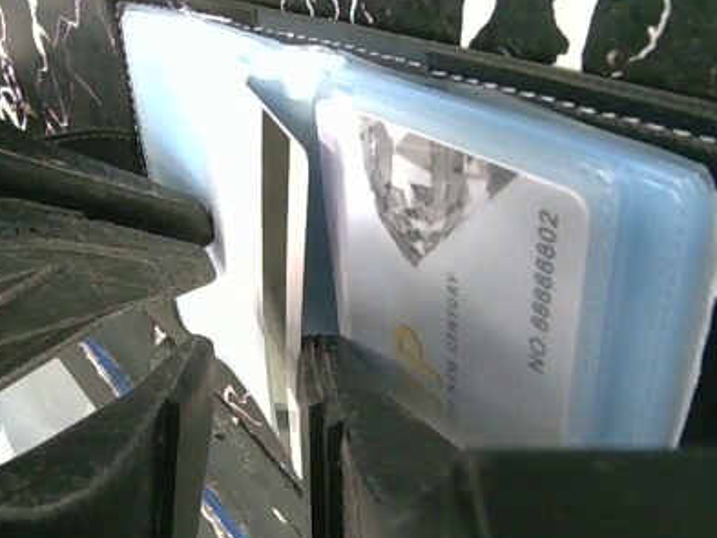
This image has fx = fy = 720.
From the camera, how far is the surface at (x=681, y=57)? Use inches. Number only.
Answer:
3
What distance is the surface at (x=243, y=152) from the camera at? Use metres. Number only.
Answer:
0.15
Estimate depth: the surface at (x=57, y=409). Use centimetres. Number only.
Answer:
45
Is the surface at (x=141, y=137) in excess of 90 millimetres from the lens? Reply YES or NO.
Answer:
YES.
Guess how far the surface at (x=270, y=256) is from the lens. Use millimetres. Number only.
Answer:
151
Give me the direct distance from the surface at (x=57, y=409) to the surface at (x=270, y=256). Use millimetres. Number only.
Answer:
356
